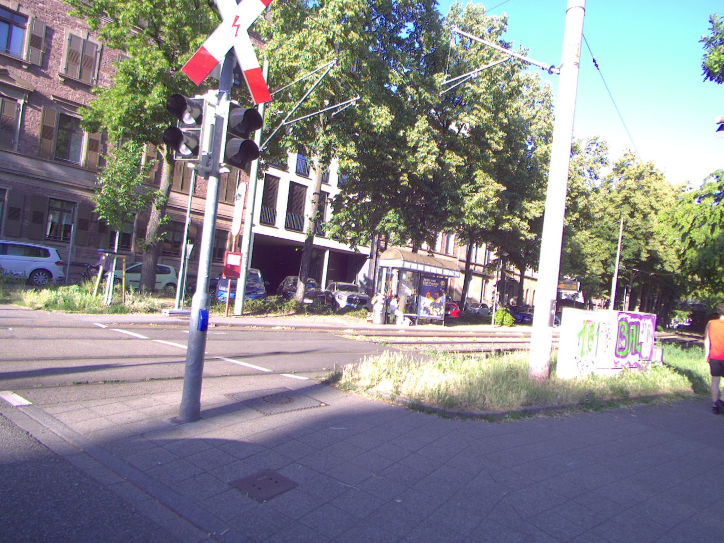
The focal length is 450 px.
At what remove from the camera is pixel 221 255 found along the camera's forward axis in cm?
3132

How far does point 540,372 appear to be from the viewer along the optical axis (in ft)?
23.1

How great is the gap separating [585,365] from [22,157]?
82.1 ft

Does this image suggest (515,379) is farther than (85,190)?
No

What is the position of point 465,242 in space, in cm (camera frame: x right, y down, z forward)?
(936, -252, 3977)

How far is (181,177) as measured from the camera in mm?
26633

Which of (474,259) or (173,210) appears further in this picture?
(474,259)

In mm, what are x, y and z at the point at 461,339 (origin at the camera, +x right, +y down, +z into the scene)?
(3990, 2623, 17593)

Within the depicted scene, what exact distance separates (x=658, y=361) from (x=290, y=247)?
30.9m

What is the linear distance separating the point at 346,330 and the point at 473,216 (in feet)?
28.5

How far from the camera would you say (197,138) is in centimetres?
418

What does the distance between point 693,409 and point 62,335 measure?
1105cm

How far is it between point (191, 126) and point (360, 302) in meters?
17.0

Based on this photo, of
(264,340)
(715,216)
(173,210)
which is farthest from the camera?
(173,210)

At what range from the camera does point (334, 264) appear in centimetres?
3798

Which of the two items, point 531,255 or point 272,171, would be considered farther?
point 531,255

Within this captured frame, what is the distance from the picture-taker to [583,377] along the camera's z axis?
7.35 m

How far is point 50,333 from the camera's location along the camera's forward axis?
8.20 metres

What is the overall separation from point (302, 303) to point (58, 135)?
62.1 ft

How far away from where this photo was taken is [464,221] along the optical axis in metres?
18.8

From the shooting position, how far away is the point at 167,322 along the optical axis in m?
10.8

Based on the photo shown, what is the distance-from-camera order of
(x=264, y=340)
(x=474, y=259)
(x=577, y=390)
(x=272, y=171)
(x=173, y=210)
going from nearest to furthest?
(x=577, y=390), (x=264, y=340), (x=173, y=210), (x=272, y=171), (x=474, y=259)

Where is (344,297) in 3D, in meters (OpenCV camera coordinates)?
(-0.77, 1.17, 20.26)
